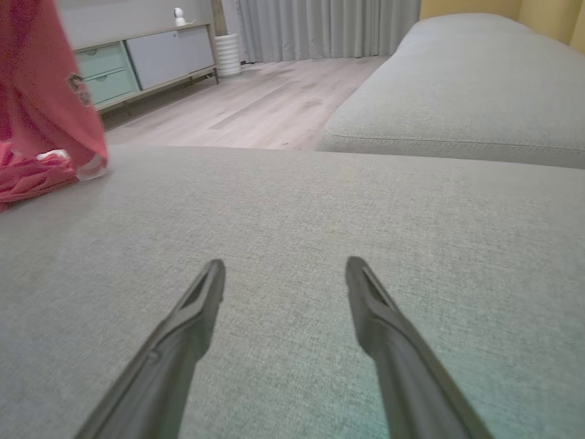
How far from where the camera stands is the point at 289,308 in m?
0.155

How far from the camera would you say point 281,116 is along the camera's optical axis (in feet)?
5.964

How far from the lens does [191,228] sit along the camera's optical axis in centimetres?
22.7

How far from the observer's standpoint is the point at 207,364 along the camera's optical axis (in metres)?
0.135

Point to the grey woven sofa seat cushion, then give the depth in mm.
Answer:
(281, 202), 245 mm

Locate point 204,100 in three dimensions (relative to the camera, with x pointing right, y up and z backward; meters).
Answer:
(-0.684, 0.916, -2.378)

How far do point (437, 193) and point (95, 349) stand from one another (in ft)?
0.820

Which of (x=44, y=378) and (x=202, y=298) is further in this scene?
(x=44, y=378)

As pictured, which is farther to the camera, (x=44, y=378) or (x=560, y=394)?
(x=44, y=378)

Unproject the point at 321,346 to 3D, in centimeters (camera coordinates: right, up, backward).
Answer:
(1.3, -5.9, -13.6)

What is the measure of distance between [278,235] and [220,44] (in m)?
3.266

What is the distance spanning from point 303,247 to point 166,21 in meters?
3.211

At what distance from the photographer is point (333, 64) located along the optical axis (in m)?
3.064

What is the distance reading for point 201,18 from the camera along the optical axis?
2.981 meters

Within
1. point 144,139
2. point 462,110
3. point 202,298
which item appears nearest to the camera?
point 202,298

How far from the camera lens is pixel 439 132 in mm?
460

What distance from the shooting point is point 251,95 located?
2.338m

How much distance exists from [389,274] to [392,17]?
3.583 m
